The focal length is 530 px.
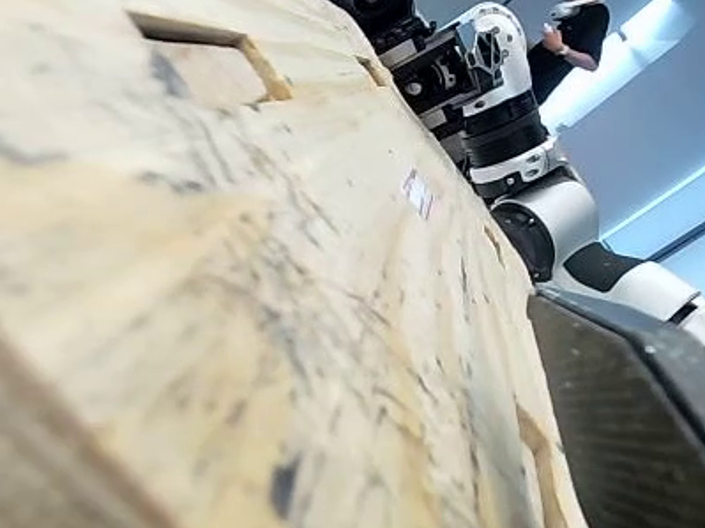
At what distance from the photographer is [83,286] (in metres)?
0.04

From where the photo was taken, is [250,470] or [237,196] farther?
[237,196]

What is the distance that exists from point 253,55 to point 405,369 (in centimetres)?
5.9

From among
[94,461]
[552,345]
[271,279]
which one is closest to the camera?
[94,461]

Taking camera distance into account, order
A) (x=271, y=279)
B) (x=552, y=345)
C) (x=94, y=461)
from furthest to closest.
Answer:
(x=552, y=345) > (x=271, y=279) > (x=94, y=461)

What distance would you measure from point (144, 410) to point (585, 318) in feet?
0.20

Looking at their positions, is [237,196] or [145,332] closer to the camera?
[145,332]

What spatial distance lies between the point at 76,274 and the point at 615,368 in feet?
0.20

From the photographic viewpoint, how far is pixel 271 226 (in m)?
0.06

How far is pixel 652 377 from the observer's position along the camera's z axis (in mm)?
61

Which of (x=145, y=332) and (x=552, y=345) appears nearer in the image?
(x=145, y=332)

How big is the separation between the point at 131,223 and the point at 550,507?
7.8 centimetres

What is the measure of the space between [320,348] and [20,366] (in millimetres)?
29

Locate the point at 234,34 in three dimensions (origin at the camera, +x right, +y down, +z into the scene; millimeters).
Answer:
(-19, -38, 89)

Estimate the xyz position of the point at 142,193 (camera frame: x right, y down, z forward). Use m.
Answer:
(-0.018, -0.006, 0.046)

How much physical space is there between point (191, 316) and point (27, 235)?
1.2cm

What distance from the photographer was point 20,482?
31mm

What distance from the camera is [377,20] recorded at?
0.29 meters

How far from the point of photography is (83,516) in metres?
0.03

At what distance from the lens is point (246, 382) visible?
0.141 feet

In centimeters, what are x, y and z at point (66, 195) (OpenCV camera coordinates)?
(-2.1, -0.5, 4.0)

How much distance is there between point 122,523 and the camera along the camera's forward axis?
0.103 ft

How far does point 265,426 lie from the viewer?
0.137 feet
